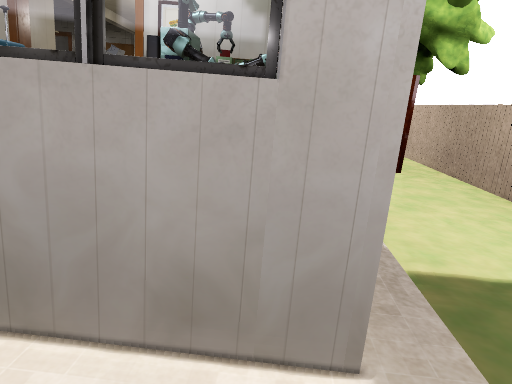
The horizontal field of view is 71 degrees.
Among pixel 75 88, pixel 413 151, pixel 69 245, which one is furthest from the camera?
pixel 413 151

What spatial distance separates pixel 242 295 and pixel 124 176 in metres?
0.662

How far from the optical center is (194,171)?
1.341 m

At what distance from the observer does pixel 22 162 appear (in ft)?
4.531

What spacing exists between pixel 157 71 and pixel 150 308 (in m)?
0.947

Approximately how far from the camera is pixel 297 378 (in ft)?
4.732

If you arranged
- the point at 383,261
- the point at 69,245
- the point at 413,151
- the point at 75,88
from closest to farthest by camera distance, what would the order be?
the point at 75,88 < the point at 69,245 < the point at 383,261 < the point at 413,151

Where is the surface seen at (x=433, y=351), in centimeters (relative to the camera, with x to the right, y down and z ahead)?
(83.7, 75.2, 168.2)

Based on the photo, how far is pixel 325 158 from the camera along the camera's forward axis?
1.295 meters

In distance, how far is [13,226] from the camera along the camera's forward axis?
144.8 centimetres

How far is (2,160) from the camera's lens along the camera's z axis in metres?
1.385

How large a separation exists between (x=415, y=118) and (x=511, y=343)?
1057.0 centimetres

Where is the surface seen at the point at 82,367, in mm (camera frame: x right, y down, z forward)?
(-683, 691, 1404)

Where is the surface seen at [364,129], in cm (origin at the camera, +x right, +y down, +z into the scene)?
(38.4, -22.1, 126.2)

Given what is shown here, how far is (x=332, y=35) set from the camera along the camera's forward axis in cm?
119.8

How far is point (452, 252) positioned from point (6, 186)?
12.984 feet

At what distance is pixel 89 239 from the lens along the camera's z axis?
1438 mm

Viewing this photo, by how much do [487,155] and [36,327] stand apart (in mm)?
8400

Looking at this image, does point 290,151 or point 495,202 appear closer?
point 290,151

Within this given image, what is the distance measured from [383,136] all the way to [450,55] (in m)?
7.706

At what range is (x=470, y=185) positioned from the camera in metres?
7.911

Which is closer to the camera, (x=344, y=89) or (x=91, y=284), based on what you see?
(x=344, y=89)
